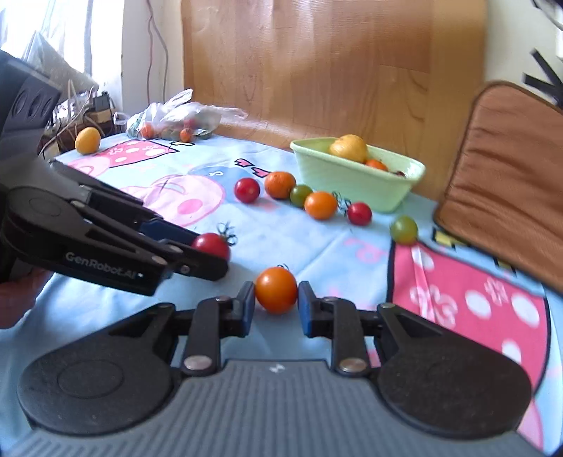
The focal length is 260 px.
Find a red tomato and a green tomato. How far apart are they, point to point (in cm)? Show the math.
Red tomato: at (247, 189), depth: about 28.0 cm
Green tomato: at (403, 229), depth: about 22.9 cm
Offset across the image: about 15.8 cm
Depth offset = 28.0 - 22.9 = 5.1 cm
Straight-line distance = sqrt(offset across the image^2 + depth offset^2) = sqrt(15.8^2 + 5.1^2) = 16.6 cm
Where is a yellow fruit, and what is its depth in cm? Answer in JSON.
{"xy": [87, 143], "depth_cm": 44.5}
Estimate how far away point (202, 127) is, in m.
0.53
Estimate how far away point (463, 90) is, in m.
0.28
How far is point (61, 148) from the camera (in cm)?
56.6
